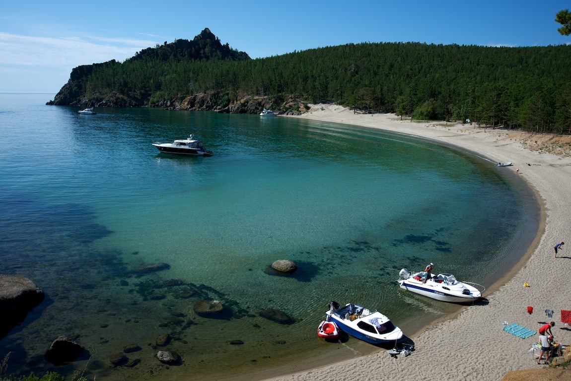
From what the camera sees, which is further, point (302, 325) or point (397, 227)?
point (397, 227)

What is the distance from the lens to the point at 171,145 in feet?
250

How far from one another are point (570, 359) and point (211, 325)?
58.0ft

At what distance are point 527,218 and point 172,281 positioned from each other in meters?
38.8

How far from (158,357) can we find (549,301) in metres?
24.2

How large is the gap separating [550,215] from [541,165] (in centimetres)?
3224

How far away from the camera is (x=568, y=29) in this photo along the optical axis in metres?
23.9

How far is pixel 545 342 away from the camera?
16.8 metres

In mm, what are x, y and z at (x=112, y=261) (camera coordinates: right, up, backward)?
(-13784, -5692, -27797)

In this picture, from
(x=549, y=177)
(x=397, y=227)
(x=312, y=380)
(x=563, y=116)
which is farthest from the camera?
(x=563, y=116)

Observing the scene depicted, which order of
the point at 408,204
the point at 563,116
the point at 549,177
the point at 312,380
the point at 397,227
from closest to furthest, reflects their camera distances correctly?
the point at 312,380 < the point at 397,227 < the point at 408,204 < the point at 549,177 < the point at 563,116

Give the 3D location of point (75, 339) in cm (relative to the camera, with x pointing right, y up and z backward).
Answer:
(-1135, -807, -1883)

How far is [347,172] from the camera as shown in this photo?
6262 cm

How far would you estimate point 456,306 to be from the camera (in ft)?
76.1

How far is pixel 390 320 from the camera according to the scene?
2148cm

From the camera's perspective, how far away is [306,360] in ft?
59.2

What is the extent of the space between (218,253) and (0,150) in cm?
7178

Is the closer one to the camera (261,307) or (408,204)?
(261,307)

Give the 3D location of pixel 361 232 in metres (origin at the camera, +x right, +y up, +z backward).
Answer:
(7.72, -4.25, -35.25)

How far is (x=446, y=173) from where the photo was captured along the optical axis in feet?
207

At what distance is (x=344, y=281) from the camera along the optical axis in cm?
2612

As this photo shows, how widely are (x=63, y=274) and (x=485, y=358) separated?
27.6 m

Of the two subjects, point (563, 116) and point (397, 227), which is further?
point (563, 116)
